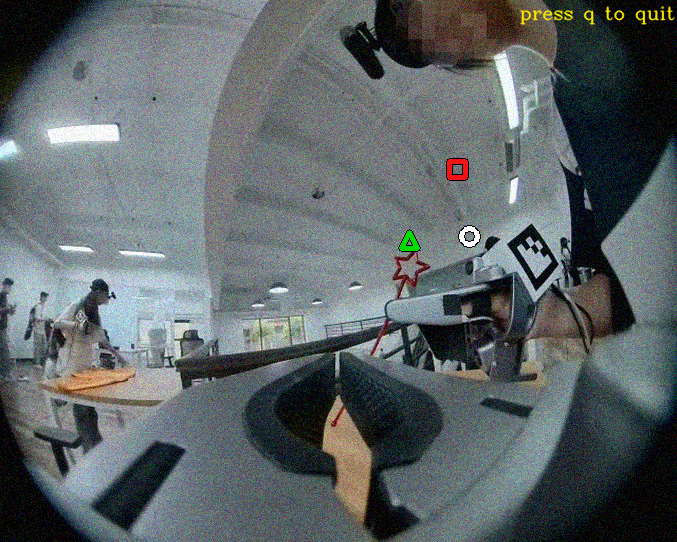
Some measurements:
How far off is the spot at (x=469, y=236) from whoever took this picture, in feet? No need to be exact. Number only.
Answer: 15
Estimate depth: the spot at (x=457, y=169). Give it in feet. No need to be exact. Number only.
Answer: 9
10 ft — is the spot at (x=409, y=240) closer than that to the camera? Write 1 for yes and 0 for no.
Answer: 0
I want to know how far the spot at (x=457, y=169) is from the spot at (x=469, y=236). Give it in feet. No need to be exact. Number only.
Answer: 9
